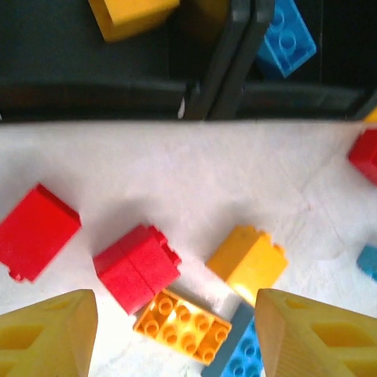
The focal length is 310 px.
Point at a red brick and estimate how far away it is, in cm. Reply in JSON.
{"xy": [136, 267], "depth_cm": 17.3}
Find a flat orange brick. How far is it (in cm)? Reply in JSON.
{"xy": [182, 326], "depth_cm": 20.0}
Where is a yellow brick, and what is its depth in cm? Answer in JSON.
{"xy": [248, 259], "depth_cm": 19.7}
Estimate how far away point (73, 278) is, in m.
0.193
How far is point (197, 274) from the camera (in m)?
0.221
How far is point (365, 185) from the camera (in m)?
0.264
